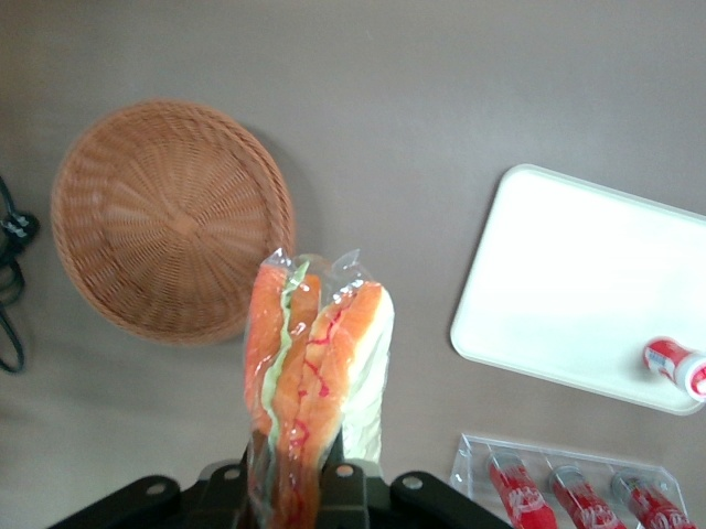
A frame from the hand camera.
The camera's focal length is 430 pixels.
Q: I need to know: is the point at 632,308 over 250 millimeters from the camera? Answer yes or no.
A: yes
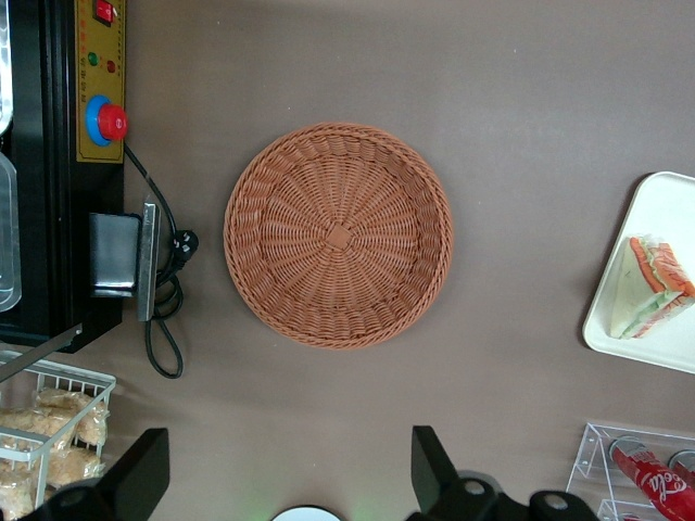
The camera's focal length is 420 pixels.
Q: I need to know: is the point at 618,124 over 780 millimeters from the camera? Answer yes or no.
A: no
